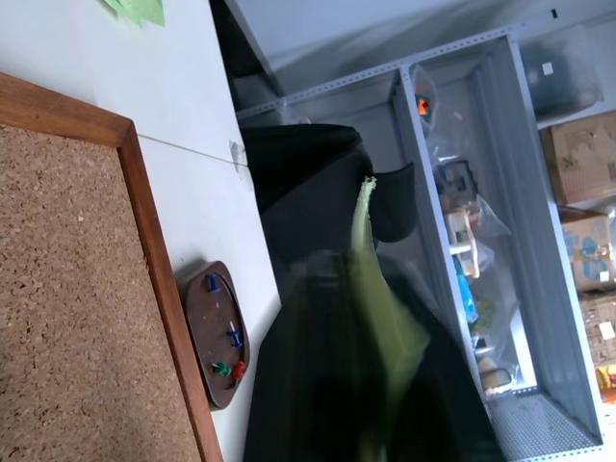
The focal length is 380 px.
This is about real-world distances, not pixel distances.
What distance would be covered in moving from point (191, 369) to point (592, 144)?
1388 mm

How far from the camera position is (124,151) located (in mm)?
206

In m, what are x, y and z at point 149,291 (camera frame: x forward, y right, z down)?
(0.205, -0.086, 0.031)

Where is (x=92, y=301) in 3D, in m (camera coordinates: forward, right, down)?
(0.160, -0.092, 0.029)

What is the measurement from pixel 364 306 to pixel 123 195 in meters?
0.175

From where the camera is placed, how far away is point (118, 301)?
0.178 m

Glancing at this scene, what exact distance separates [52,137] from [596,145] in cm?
144.1

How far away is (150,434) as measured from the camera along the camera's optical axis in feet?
0.589

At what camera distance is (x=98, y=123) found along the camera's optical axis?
0.598 ft

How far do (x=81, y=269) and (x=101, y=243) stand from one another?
2.0 centimetres

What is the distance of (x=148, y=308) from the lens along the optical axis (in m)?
0.200

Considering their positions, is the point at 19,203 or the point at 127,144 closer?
the point at 19,203

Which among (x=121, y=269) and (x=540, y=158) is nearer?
(x=121, y=269)

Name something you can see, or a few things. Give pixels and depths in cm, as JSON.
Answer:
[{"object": "pushpins", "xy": [233, 335], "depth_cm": 31.1}]

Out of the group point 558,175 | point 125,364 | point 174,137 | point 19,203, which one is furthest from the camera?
point 558,175

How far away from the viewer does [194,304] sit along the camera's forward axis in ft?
0.828

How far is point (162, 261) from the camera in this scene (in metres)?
0.215

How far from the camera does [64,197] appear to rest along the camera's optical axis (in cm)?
15.7
